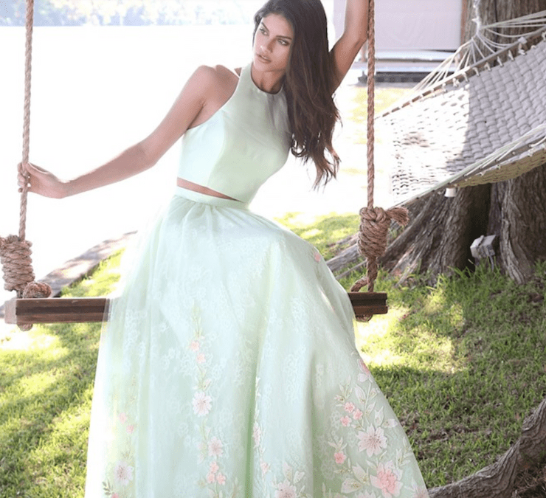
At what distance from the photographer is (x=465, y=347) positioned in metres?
2.88

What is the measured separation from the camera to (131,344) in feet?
4.95

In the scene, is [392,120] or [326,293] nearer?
[326,293]

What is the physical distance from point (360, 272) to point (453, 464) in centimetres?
142

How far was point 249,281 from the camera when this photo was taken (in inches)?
59.1

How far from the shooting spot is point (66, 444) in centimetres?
248

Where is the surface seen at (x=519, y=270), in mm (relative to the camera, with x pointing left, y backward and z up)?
(-999, -3166, -87)

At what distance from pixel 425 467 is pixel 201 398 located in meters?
1.05

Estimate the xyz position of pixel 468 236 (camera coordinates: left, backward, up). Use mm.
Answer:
(-829, -3311, 53)

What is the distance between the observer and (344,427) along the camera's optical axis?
146 centimetres

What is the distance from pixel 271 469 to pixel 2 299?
8.73ft

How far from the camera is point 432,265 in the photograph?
3.39 metres

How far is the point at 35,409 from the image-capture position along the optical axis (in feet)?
8.96

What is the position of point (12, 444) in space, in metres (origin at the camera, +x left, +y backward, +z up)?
(0.83, -2.50, -0.62)

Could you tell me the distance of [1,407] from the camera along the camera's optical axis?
2740mm

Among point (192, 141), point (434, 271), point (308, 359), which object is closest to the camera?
point (308, 359)

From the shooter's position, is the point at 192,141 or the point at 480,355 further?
the point at 480,355

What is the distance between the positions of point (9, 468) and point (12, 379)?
2.17 ft

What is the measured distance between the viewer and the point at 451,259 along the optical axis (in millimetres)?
3316

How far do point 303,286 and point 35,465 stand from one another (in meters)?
1.32

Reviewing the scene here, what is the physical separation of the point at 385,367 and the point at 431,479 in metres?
0.67

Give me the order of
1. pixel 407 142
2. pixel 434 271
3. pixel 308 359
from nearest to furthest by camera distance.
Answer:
pixel 308 359
pixel 407 142
pixel 434 271

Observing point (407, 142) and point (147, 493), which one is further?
point (407, 142)
